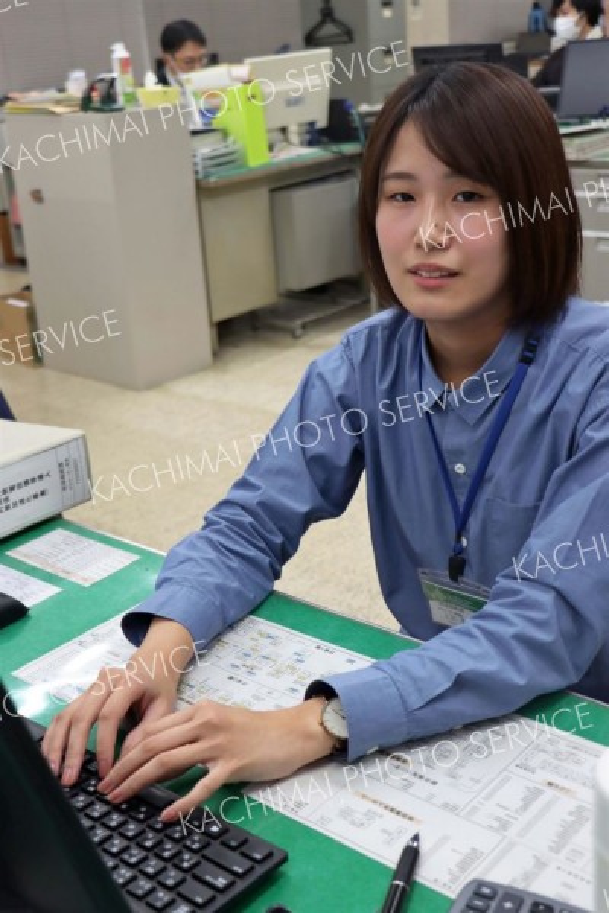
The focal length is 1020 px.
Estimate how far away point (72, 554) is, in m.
1.339
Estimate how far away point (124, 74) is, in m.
4.035
